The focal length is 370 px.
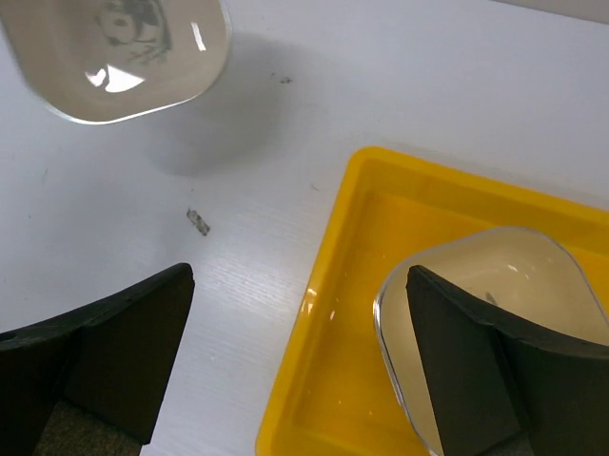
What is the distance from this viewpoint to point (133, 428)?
0.335 feet

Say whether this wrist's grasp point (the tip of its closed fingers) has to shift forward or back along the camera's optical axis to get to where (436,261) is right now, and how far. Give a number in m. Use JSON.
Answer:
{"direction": "forward", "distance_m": 0.121}

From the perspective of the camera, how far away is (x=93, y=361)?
0.083m

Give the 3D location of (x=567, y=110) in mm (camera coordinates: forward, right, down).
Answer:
(346, 239, -108)

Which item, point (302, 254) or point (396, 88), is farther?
point (396, 88)

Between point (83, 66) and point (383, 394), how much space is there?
34.6cm

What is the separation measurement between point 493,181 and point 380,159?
3.36 inches

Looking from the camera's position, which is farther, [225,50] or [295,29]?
[295,29]

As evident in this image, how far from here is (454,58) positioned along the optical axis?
14.47 inches

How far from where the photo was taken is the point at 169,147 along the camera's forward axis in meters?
0.373

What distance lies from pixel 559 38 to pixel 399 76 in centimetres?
16.2

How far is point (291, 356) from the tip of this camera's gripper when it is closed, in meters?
0.135

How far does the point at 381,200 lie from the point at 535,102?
17.7 cm

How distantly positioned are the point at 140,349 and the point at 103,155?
335 mm

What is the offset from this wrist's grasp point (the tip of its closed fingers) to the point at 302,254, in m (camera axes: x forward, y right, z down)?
(0.189, -0.004, 0.007)

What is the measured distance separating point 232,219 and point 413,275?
240mm

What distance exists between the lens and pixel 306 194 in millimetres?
350

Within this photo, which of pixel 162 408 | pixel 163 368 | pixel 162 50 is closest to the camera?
pixel 163 368

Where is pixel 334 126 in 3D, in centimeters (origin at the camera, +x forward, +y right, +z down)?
(36.2, 2.1, -9.6)

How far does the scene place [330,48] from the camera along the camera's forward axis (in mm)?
380

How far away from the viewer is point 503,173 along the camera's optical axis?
1.112 ft

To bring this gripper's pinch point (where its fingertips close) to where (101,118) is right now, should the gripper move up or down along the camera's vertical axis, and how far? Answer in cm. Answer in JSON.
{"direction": "up", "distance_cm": 9.5}

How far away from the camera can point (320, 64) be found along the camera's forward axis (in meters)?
0.378

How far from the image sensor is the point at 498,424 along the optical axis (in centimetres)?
7.6

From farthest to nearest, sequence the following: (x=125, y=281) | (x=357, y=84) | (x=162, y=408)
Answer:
1. (x=357, y=84)
2. (x=125, y=281)
3. (x=162, y=408)

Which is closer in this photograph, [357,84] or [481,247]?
[481,247]

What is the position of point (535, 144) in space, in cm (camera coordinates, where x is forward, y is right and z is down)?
(34.2, 20.6, -7.5)
